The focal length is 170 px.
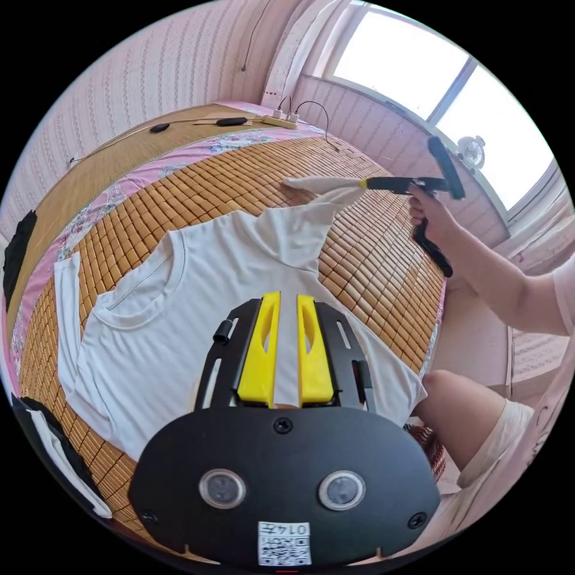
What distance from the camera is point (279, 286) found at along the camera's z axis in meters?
0.295

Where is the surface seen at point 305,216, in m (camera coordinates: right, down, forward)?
(0.031, -0.173, 0.362)

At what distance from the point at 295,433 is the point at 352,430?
19 mm

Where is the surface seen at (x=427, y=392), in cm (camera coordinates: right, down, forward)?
(31.7, 23.0, 27.1)

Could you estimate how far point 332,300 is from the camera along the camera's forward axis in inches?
12.03

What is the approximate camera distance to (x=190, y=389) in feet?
0.656

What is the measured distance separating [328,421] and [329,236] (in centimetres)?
37.3

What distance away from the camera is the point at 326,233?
1.185 ft

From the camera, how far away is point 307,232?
0.352 m

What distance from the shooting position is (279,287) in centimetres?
29.4

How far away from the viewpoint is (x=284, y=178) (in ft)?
1.407

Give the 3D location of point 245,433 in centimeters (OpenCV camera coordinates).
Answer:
(-1.5, 4.6, 4.2)

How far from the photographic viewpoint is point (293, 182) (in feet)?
1.349

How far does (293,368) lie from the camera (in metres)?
0.247

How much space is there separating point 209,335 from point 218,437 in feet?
0.738
